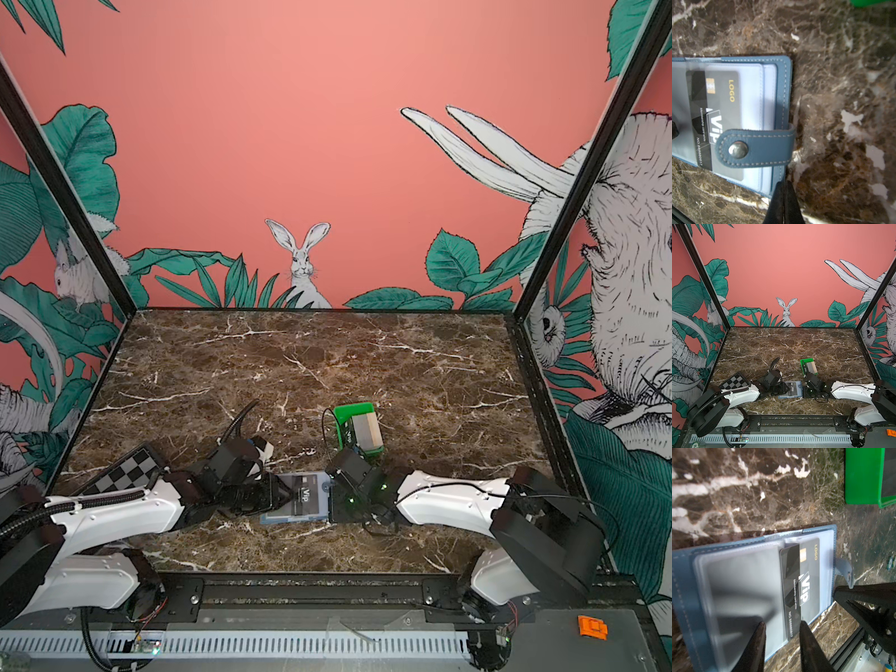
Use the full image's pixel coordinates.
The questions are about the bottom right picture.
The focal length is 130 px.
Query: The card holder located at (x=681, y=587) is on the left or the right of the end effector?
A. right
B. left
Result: B.
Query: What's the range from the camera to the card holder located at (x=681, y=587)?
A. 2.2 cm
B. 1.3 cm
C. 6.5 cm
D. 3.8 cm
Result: C.
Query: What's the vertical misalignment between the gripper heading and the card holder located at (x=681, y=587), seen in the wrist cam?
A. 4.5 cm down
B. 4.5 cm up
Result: B.
